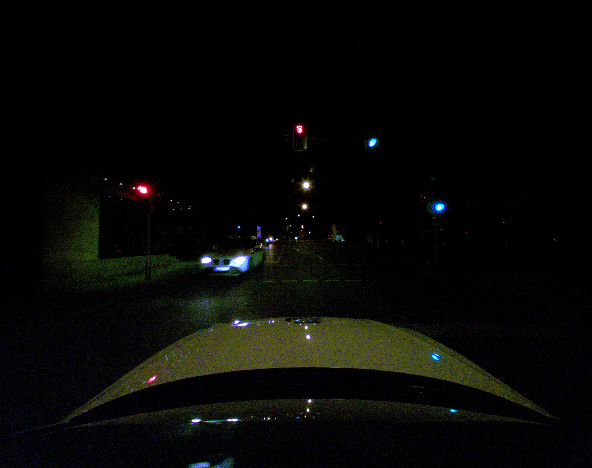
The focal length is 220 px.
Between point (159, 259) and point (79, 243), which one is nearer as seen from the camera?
point (79, 243)

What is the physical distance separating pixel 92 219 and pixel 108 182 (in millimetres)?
1325

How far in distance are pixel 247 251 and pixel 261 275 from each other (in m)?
1.14

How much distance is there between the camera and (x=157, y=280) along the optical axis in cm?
745

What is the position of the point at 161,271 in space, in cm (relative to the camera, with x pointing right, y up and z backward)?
(-567, -158, -909)

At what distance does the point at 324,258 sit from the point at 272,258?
3507 millimetres

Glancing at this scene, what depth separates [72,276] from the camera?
6509mm

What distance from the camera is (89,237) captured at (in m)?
7.02

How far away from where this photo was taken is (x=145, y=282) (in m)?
7.09

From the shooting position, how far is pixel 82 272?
6765mm

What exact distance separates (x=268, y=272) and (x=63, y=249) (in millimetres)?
6174

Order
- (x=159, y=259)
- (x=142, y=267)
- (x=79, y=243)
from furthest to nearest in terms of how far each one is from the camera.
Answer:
(x=159, y=259) > (x=142, y=267) > (x=79, y=243)

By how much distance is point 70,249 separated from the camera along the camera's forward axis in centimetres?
644

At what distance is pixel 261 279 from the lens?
25.3 ft

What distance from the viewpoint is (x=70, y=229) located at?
6.46 m

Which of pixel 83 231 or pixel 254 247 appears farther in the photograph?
pixel 254 247

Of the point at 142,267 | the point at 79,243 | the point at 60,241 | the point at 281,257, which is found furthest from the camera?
the point at 281,257

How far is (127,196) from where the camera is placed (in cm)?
861

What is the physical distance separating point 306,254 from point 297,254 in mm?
1031

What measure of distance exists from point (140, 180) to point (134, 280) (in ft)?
14.1

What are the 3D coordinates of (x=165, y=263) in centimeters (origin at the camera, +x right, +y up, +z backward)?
(-662, -148, -1086)

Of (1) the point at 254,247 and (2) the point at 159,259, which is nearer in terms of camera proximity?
(1) the point at 254,247

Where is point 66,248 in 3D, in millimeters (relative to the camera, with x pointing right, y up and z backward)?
(-6682, -446, -6346)
